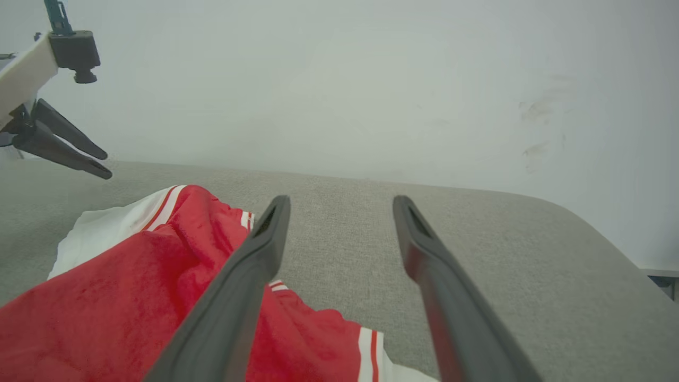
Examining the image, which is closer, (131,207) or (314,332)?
(314,332)

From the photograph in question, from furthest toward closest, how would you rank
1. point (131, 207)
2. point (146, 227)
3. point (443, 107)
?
point (443, 107), point (131, 207), point (146, 227)

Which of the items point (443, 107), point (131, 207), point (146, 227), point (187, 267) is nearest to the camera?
point (187, 267)

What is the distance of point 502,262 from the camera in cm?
26.7

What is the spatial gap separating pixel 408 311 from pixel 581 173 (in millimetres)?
599

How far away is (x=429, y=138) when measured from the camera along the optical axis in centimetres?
55.6

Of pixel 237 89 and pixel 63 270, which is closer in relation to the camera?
pixel 63 270

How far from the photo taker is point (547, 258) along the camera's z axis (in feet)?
0.915

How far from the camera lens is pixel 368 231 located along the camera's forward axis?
0.972 feet

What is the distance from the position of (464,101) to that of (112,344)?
598mm

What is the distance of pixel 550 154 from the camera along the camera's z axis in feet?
1.767

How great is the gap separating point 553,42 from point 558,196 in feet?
1.101

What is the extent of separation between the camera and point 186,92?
1.893 ft

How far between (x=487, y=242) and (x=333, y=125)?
0.385 meters

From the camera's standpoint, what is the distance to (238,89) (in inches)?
22.02

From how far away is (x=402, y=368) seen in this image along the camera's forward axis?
174 millimetres

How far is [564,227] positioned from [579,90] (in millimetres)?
317

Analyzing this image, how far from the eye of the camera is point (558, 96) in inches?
19.02

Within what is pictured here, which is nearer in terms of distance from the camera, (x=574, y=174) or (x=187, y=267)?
(x=187, y=267)

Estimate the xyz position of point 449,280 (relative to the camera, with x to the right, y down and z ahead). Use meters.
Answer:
(0.030, 0.025, 0.070)

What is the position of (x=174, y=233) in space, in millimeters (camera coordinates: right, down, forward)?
(-156, 43, 244)

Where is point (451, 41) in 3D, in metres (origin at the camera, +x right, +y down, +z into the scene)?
(0.209, -0.269, 0.468)

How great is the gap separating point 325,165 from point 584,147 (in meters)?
0.555
